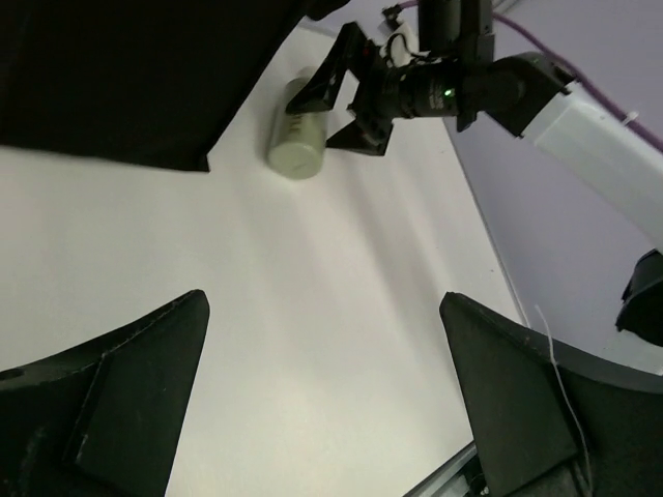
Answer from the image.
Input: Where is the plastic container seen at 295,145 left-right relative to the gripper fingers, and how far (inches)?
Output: Left by 1.8 in.
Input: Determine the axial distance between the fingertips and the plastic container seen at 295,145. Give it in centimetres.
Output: Roughly 32.7 cm.
